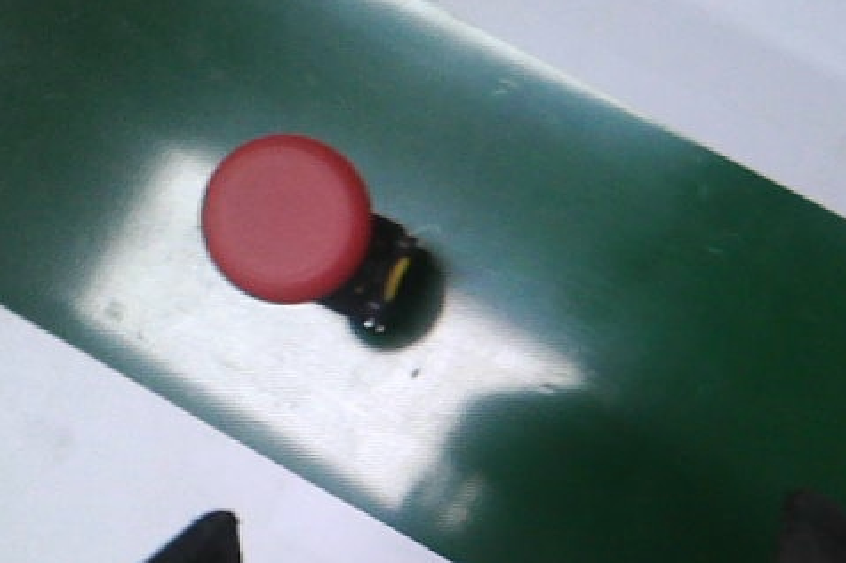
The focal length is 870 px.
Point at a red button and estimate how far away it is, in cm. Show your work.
Location: (287, 210)
Opposite edges: (203, 219), (370, 219)
Apparent size = 370 − 203 = 167 px
Actual size ≈ 2.5 cm
Distance from the camera = focal length × actual size / apparent size = 870 × 2.5 / 167 = 13.0 cm
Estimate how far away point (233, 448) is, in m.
0.332
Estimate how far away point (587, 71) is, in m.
0.337
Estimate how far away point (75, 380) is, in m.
0.337
